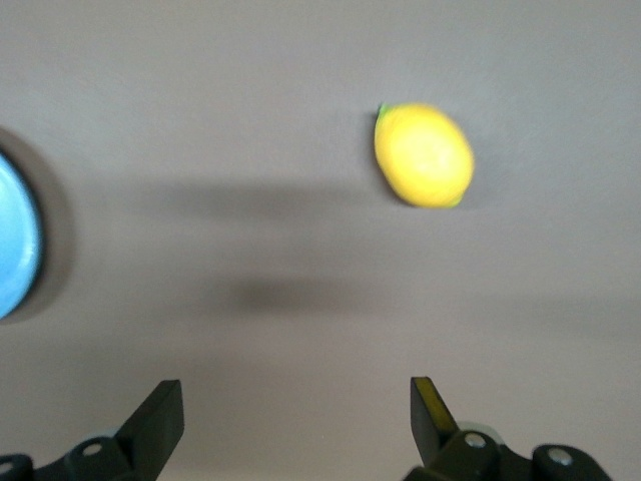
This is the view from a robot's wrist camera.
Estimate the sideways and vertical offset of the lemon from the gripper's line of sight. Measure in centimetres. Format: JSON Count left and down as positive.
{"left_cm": -8.0, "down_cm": -10.9}

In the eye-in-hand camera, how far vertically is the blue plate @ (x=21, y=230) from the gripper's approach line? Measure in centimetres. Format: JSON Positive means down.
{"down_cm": -4.8}

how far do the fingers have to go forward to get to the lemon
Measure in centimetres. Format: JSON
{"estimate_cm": 10.8}

